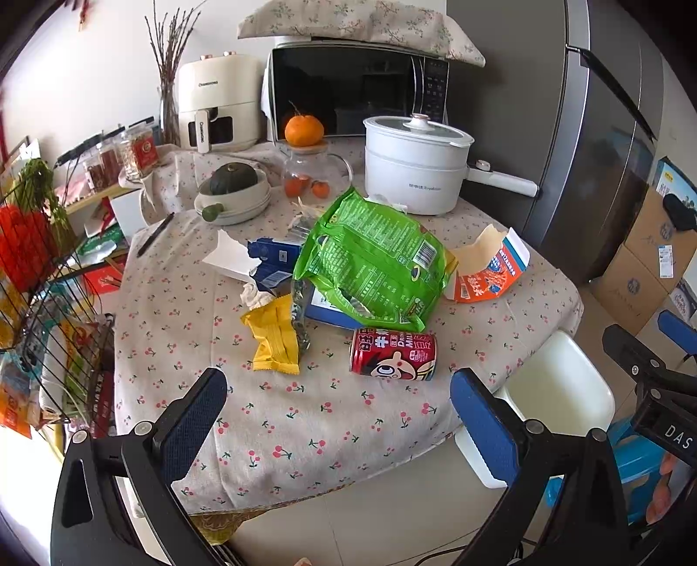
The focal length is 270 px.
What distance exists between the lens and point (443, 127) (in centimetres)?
49.8

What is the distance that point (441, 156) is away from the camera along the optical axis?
0.42 meters

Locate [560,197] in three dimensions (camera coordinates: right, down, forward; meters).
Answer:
(0.531, -0.233, 0.454)

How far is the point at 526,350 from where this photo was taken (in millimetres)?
297

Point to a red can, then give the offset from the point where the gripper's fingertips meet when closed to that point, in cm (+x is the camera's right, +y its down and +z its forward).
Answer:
(394,355), offset (5.1, 2.4, 12.1)

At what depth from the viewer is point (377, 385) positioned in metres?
0.28

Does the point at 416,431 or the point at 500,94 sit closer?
the point at 416,431

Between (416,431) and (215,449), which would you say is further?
(416,431)

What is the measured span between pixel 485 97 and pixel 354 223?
2.321 feet

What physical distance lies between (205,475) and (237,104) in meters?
0.76

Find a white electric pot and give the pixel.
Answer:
[417, 165]

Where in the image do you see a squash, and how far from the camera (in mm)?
(234,177), 466 mm

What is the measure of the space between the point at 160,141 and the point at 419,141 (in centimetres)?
77.7

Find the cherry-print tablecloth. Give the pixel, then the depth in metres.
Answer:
(304, 418), 0.242 metres

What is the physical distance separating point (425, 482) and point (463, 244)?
48.4 centimetres

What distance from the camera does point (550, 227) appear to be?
518mm

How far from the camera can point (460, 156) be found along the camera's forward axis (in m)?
0.43

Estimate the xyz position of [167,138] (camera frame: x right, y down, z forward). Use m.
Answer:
(-0.553, -0.497, 0.611)

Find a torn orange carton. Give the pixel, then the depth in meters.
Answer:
(487, 270), 0.374 meters

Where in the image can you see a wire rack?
(48, 330)

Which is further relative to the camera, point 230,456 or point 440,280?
point 440,280

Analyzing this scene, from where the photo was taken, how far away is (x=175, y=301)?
1.150ft

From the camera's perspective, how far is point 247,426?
23.2 centimetres
